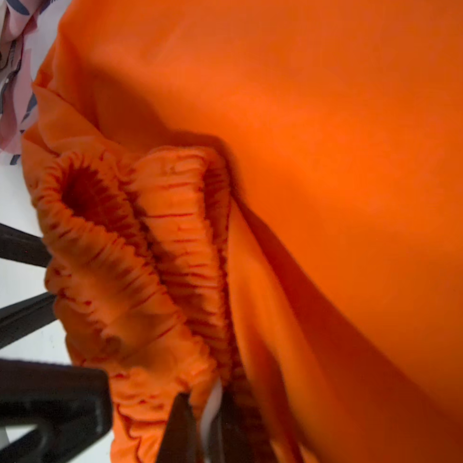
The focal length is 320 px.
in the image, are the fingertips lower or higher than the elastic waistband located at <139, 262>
In the image, the fingertips appear lower than the elastic waistband located at <139, 262>.

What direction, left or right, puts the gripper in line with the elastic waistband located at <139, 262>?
It's left for the elastic waistband located at <139, 262>.

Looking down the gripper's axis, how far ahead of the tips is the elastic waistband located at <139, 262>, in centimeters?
Approx. 1.3 cm.

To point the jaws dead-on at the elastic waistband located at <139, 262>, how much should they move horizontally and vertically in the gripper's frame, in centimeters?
The gripper should go 1.8 cm to the left and 4.0 cm up.

